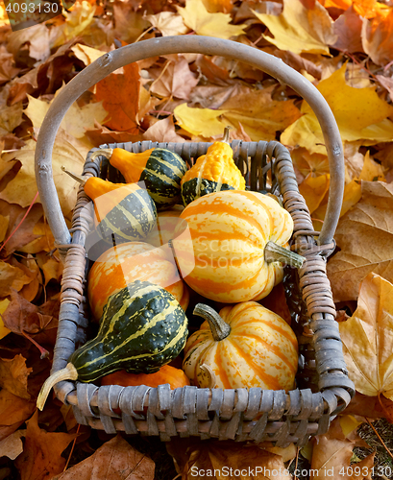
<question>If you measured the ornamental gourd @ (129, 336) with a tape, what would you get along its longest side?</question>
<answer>13.5 cm</answer>
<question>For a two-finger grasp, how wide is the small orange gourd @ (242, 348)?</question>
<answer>9.4 cm</answer>
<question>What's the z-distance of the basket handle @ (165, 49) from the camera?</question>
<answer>48.1 cm</answer>
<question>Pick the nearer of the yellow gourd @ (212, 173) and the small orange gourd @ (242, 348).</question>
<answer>the small orange gourd</answer>
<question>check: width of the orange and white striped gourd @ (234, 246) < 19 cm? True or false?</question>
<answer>true</answer>
